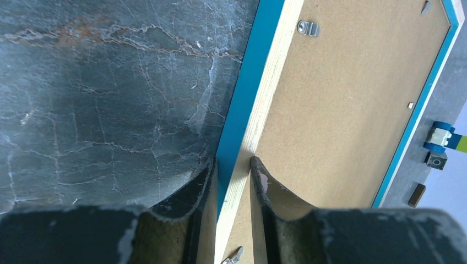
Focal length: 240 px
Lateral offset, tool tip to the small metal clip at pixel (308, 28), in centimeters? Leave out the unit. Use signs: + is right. +4.9
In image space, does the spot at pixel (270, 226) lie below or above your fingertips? below
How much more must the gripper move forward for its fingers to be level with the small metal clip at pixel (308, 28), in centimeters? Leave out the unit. 6.9
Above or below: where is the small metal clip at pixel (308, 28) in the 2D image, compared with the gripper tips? above
